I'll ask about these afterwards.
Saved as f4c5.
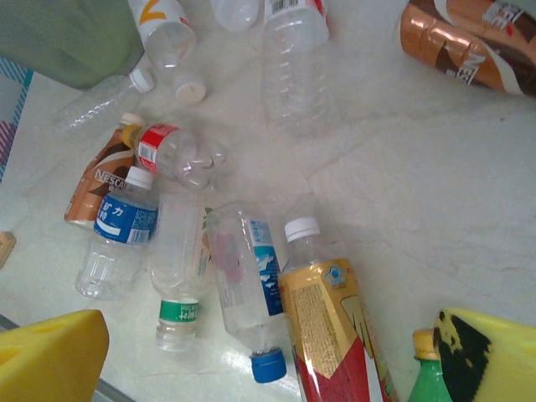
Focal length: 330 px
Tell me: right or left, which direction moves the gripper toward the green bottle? right
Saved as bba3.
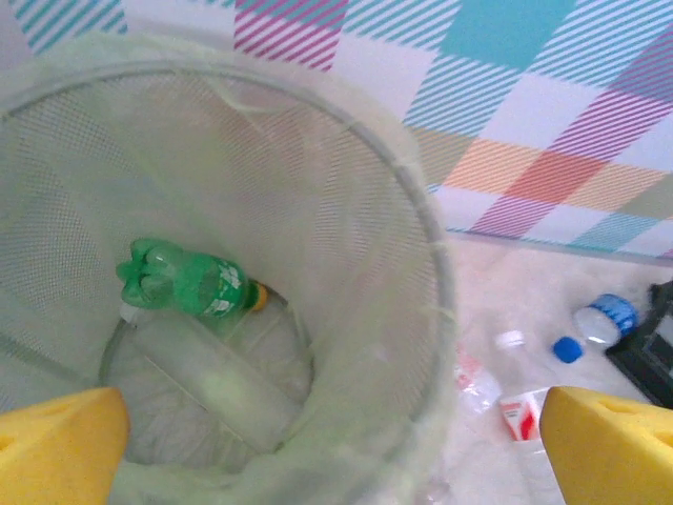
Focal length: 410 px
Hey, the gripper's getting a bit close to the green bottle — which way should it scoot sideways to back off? right
